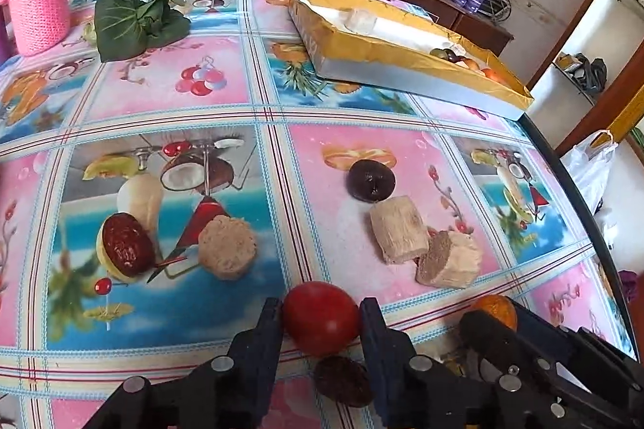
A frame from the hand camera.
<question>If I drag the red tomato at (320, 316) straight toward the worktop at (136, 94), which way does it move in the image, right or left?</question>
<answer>Left.</answer>
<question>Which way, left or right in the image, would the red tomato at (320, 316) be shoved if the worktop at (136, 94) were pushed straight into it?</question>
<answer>Right.</answer>
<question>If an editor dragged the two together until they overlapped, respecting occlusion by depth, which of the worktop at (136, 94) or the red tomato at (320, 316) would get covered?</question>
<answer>The worktop.</answer>
